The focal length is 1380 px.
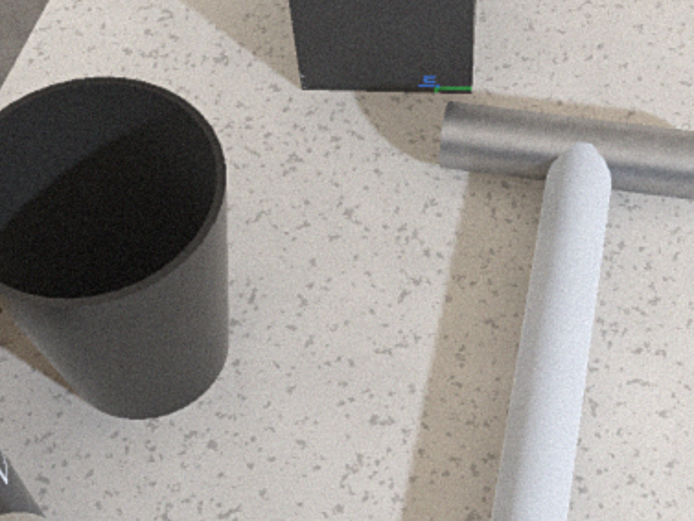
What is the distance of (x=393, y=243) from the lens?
0.541 meters

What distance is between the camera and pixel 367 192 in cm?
55.5

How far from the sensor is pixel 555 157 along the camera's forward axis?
532 mm

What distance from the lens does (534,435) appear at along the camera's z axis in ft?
1.522

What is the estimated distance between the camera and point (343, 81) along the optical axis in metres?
0.578

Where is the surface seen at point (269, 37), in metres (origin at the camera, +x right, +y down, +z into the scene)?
(-0.033, -0.096, 0.603)

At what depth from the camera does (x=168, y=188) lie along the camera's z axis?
492 millimetres

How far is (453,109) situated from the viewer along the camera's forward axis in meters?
0.541

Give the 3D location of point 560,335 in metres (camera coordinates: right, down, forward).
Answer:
(0.075, 0.027, 0.484)

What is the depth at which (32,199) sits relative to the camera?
482 millimetres

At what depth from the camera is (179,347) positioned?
463 mm
